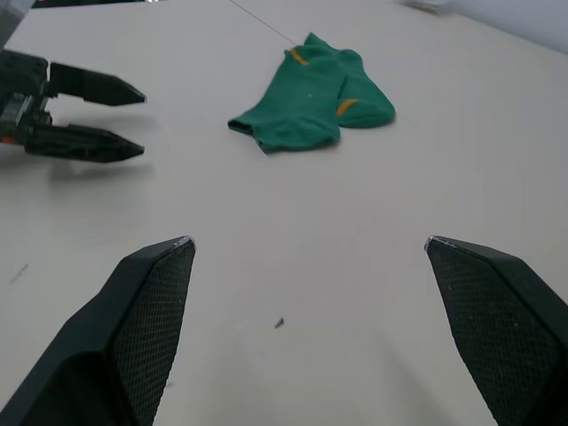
Of pixel [392, 411] and pixel [106, 153], the lower depth value goes to pixel [392, 411].
Of pixel [129, 188] and pixel [468, 307], the lower depth value goes to pixel [468, 307].
Of pixel [283, 67] and pixel [363, 99], the lower depth value goes to pixel [363, 99].
